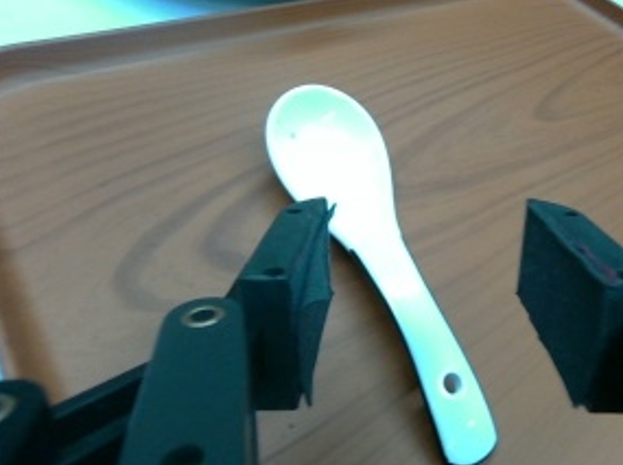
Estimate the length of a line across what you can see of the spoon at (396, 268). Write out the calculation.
Physical size ≈ 13.3 cm
Opposite edges: (291, 90), (495, 434)
Apparent size = √((495 − 291)² + (434 − 90)²) = 400 px
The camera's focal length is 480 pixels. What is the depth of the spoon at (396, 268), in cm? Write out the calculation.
Depth = focal length × physical size / apparent size = 480 × 13.3 / 400 = 16.0 cm
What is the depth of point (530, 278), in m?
0.098
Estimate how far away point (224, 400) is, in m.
0.053
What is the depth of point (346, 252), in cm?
16.3
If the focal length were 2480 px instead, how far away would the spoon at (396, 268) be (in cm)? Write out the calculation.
Depth = focal length × physical size / apparent size = 2480 × 13.3 / 400 = 82.5 cm
